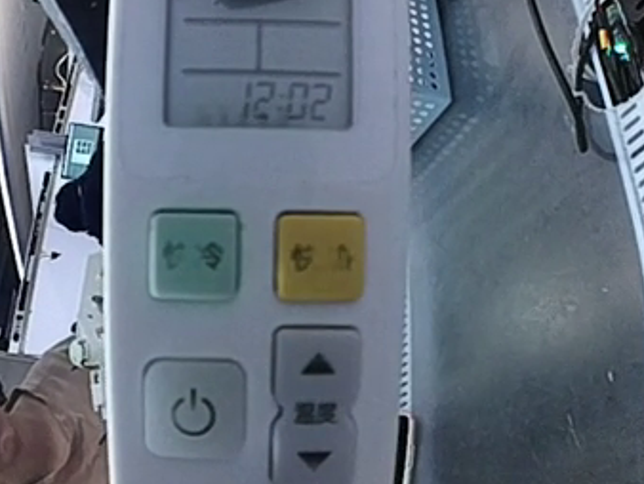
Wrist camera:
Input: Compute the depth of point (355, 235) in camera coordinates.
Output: ~7.4 cm.
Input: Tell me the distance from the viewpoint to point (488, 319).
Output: ~56.0 cm.
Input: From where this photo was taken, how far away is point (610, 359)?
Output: ~40.7 cm.
